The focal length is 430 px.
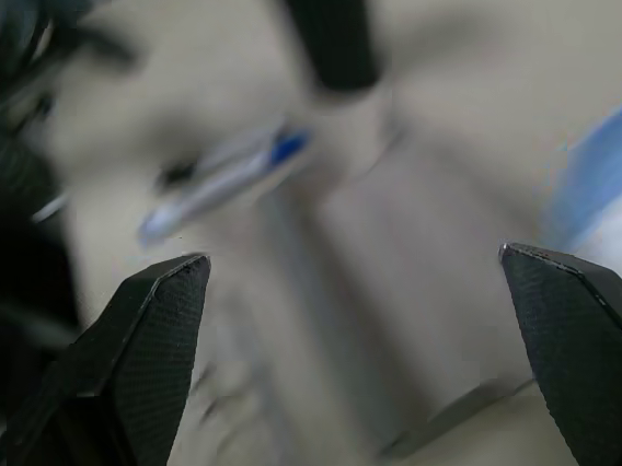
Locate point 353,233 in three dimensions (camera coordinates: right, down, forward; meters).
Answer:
(0.024, 0.000, 0.243)

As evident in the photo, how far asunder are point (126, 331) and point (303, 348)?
0.522 ft

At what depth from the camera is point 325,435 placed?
0.185m

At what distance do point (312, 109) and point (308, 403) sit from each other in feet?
0.720

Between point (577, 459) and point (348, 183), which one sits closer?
point (577, 459)

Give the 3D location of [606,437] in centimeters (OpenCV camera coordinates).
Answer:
(4.5, 3.1, 6.5)

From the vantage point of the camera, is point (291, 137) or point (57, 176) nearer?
point (291, 137)

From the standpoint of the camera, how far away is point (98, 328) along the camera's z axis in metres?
0.065

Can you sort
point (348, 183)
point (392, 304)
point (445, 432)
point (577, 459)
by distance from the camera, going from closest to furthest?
point (577, 459) < point (445, 432) < point (392, 304) < point (348, 183)

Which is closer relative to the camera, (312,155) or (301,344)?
(301,344)

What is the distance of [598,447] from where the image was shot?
0.066m

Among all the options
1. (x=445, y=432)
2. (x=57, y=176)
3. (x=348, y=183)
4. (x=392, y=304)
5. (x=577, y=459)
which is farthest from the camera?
(x=57, y=176)

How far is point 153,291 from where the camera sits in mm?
73

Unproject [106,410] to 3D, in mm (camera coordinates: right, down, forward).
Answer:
(-27, 24, 57)

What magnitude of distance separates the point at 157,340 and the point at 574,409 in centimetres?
7.1

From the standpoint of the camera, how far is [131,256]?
297 millimetres

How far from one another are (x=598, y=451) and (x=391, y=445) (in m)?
0.117

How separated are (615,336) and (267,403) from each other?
169 mm

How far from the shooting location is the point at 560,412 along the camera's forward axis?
7.6cm

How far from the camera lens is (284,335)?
0.731ft

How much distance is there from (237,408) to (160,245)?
0.438ft

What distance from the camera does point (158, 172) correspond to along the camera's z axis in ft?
1.141

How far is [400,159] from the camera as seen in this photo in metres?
0.268
